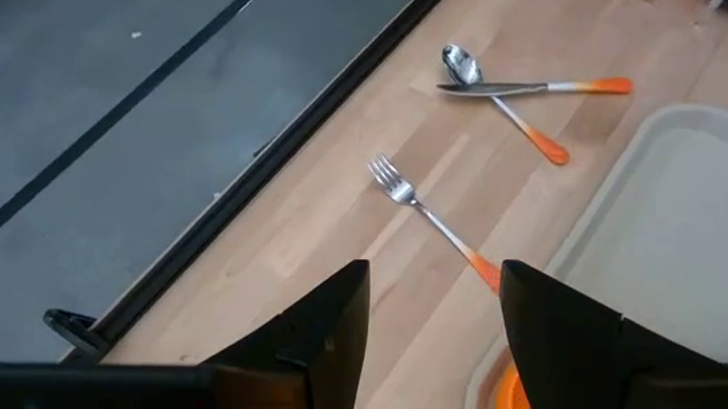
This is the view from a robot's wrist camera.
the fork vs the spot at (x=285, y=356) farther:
fork
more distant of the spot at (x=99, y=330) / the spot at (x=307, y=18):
spot at (x=307, y=18)
